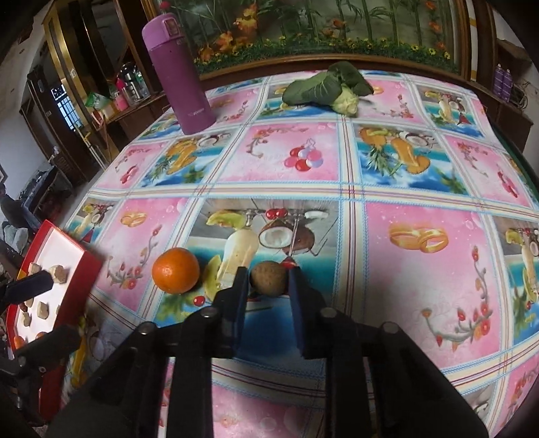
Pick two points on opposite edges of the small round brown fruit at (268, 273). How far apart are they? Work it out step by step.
Actual size ≈ 2.1 cm
Edge pixels: (268, 260), (268, 295)
Size in the image = 295 − 260 = 35 px
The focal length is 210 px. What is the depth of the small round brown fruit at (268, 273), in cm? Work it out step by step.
Depth = focal length × actual size ÷ size in the image = 210 × 2.1 ÷ 35 = 12.6 cm
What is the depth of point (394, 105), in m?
0.258
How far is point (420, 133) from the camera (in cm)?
20.4
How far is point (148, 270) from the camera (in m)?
0.161
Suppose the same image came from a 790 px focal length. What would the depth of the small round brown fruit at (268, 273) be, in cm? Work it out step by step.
Depth = focal length × actual size ÷ size in the image = 790 × 2.1 ÷ 35 = 47.4 cm
